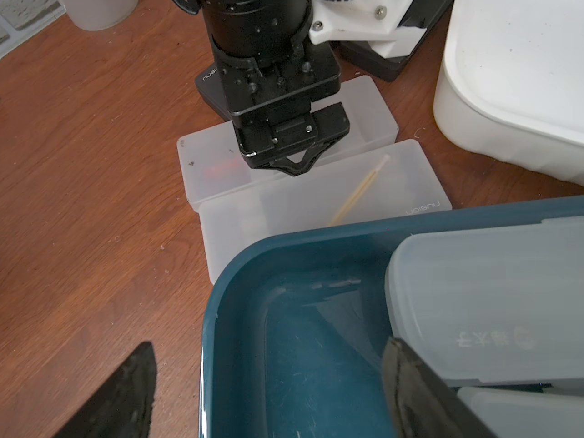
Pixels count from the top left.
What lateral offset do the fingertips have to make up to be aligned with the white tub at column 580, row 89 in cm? right 28.2 cm
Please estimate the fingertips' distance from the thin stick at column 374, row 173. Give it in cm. 19.8 cm
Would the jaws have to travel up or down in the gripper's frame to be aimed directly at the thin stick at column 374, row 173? down
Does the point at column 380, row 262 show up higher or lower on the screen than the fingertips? higher
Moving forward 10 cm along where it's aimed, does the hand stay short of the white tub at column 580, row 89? yes
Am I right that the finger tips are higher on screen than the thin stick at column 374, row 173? no
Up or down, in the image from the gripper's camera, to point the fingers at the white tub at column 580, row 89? up
